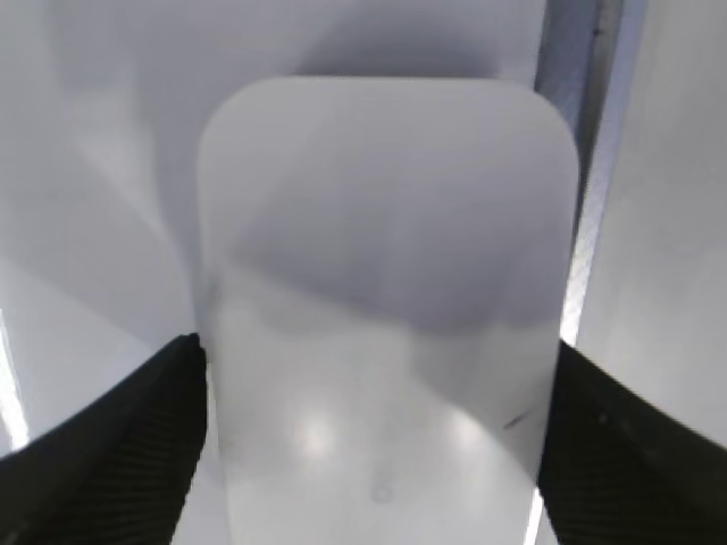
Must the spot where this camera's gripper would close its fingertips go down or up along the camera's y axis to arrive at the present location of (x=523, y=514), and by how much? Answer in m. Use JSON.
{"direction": "down", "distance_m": 0.027}

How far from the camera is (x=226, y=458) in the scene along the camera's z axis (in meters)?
0.108

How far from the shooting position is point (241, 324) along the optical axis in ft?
0.320

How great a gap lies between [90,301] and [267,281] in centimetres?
6.0

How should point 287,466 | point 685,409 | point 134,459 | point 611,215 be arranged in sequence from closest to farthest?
point 134,459, point 287,466, point 611,215, point 685,409

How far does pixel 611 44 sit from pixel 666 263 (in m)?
0.056

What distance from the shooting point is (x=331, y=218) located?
9.1cm

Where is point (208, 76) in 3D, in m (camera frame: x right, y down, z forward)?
(-0.031, -0.035, 0.111)

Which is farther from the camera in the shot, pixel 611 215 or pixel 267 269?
pixel 611 215

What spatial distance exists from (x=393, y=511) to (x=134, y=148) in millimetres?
91

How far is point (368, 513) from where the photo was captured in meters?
0.112

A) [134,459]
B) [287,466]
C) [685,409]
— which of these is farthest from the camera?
[685,409]

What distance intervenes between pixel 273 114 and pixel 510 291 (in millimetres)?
49

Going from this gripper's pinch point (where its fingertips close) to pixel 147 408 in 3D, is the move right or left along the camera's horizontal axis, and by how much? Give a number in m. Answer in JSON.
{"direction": "left", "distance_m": 0.034}

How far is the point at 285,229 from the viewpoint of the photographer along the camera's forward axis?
0.302 feet

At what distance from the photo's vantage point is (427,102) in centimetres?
8.6

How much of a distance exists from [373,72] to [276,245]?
43 mm

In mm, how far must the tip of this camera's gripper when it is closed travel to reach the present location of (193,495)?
71

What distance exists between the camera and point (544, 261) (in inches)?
3.67

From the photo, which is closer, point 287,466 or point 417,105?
point 417,105

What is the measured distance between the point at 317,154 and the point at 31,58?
6.5 cm

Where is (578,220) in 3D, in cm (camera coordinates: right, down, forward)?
(4.9, -0.7, 12.8)

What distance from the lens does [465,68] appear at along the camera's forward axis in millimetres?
111

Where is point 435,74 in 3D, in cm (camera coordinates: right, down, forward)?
(1.4, -3.5, 11.2)

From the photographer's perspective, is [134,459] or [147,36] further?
[147,36]

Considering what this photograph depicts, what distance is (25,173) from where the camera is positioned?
0.389ft

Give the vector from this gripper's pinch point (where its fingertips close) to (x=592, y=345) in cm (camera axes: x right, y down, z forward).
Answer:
(6.0, -0.1, 2.5)
